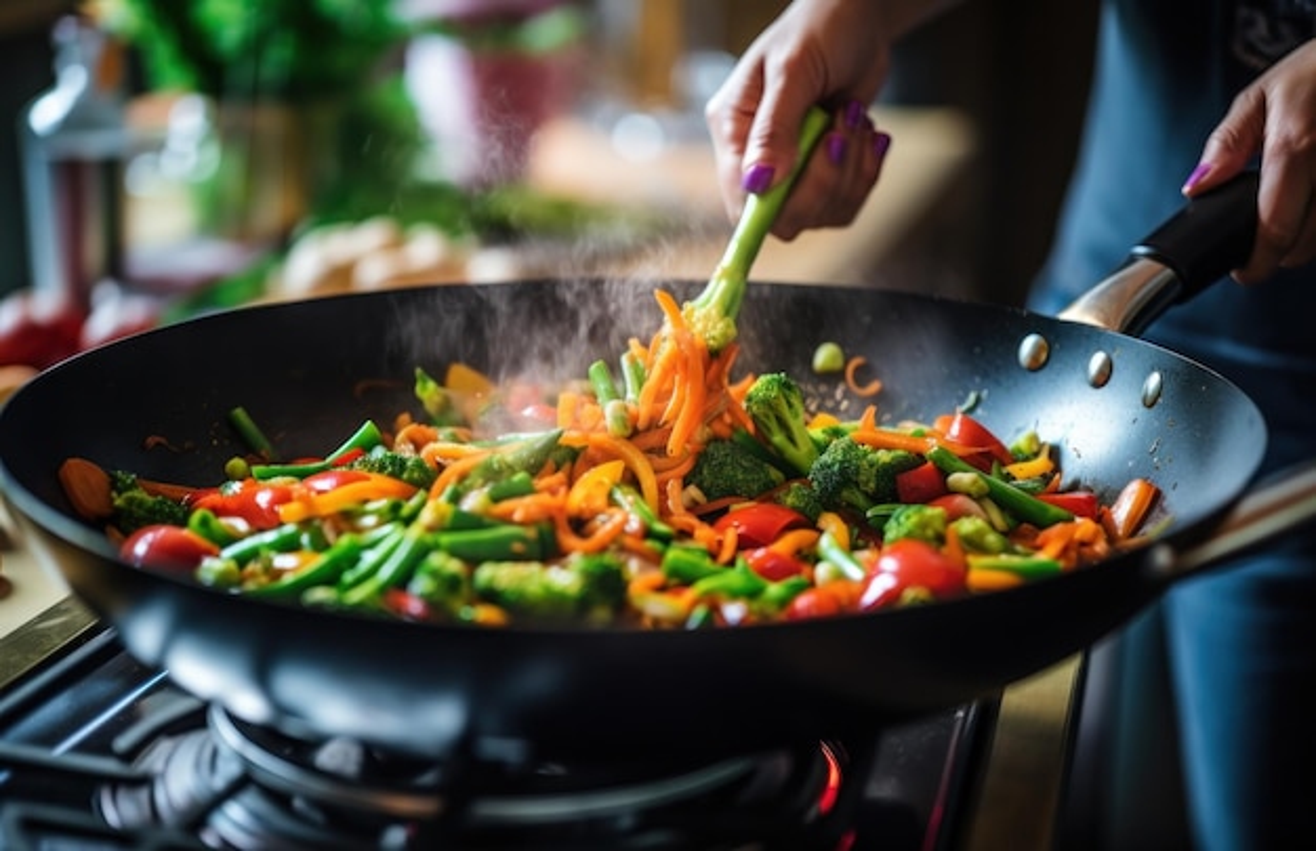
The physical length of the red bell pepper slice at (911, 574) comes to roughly 27 mm.
